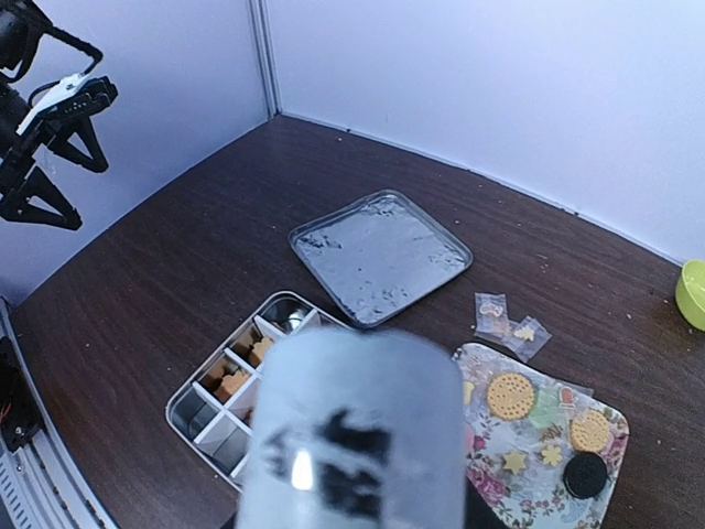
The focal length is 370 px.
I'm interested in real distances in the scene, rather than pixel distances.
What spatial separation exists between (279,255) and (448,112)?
374 mm

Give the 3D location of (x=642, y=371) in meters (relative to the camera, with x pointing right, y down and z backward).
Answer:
(0.341, 0.132, -0.345)

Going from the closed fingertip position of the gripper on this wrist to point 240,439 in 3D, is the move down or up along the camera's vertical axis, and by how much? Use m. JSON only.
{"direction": "down", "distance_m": 0.114}

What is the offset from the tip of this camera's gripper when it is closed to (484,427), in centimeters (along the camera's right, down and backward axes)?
(12.1, 10.5, -23.2)

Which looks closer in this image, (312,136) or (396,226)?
(396,226)

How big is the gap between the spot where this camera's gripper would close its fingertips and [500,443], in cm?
28.2

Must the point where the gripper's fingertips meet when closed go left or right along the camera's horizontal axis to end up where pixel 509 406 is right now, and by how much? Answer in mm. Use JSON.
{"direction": "right", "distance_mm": 145}

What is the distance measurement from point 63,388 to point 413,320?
0.453 metres

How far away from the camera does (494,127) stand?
0.563m

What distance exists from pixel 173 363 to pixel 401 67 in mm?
577

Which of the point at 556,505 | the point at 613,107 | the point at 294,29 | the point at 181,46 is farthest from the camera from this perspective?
the point at 294,29

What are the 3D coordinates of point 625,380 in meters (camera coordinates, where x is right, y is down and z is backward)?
(0.309, 0.137, -0.341)

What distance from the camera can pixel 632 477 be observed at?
0.265 m

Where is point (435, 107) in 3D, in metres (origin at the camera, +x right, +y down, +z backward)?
(0.135, -0.268, -0.605)

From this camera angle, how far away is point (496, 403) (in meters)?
0.328

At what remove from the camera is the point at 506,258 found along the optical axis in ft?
1.568

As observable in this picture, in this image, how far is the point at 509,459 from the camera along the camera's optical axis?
0.298 meters

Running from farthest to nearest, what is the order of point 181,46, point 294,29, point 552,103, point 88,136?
point 294,29 → point 181,46 → point 552,103 → point 88,136

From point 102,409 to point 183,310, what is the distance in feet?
0.538

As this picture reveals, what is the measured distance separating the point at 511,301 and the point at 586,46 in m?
0.370

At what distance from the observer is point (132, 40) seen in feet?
1.605

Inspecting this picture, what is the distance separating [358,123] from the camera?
0.730 meters

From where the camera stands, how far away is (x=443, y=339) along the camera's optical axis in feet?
1.311

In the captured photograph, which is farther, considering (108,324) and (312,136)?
(312,136)

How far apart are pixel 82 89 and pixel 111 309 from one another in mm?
320

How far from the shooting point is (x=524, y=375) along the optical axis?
1.143ft

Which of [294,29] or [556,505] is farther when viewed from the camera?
[294,29]
